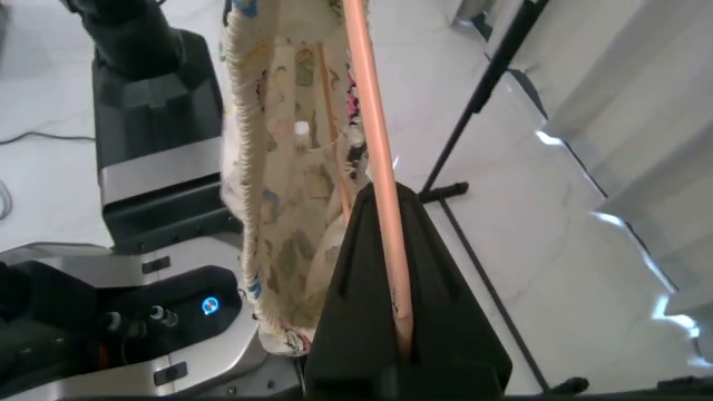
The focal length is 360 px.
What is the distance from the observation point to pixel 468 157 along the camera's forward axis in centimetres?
147.4

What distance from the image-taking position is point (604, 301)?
1.22 m

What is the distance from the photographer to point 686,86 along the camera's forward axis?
44.31 inches

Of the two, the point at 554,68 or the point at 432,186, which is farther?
the point at 554,68

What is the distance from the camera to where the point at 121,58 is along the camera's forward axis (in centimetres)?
42.4

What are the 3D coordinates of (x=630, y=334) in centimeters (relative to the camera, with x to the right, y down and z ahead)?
(90.8, 44.0, 116.7)

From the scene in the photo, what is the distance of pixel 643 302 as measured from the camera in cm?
123.5

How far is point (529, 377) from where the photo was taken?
1.05 metres

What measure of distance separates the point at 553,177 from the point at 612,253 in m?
0.36

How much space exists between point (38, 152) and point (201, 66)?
1051 millimetres

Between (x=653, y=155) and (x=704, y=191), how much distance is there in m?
0.19

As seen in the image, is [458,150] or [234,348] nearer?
[234,348]

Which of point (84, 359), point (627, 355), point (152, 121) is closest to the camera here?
point (84, 359)

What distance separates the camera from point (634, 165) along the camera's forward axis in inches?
52.54

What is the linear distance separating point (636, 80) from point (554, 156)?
1.290ft

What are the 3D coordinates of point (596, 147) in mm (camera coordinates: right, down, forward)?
(999, -219, 1466)

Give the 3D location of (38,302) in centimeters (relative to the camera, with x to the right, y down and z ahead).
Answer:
(-20.0, 6.5, 22.5)

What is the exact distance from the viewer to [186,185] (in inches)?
15.54

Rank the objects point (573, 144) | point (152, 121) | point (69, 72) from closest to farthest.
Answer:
1. point (152, 121)
2. point (69, 72)
3. point (573, 144)

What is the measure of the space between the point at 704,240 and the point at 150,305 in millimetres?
1587

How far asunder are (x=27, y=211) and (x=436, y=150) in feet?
4.54

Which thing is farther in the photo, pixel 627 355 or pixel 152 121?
pixel 627 355

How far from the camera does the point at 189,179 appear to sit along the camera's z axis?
1.295ft
